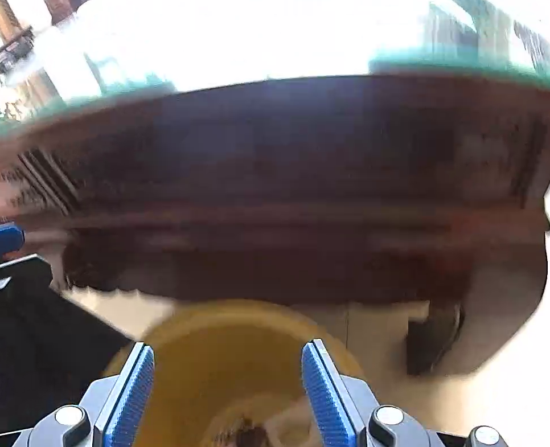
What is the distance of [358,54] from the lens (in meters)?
0.176

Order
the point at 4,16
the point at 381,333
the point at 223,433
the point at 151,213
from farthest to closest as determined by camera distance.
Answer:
1. the point at 4,16
2. the point at 381,333
3. the point at 223,433
4. the point at 151,213

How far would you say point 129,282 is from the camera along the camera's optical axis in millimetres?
384

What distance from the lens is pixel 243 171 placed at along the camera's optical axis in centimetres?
26.8

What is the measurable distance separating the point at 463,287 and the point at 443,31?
0.232 meters

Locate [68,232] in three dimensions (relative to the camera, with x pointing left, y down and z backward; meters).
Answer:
(0.233, 0.006, -0.347)

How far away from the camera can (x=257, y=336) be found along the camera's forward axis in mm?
373

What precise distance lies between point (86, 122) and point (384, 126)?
208 mm

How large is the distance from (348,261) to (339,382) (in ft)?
0.742

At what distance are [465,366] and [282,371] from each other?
27.5 centimetres

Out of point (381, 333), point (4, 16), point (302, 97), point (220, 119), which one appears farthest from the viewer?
point (4, 16)

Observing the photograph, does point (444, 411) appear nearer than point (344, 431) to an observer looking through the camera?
No

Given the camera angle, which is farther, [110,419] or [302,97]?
[302,97]

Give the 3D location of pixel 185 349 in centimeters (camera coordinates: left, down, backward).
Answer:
(10.0, 14.4, -37.2)

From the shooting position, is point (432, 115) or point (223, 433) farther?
point (223, 433)

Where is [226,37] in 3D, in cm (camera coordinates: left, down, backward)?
(3.0, -13.6, -22.7)

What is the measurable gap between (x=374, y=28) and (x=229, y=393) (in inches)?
19.35

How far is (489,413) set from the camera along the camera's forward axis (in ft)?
1.448

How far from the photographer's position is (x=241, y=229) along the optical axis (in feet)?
1.008

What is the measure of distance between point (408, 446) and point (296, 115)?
7.82 inches

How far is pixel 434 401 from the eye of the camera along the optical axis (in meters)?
0.480

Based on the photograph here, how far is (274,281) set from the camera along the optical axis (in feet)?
1.131

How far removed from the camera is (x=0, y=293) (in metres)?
0.111
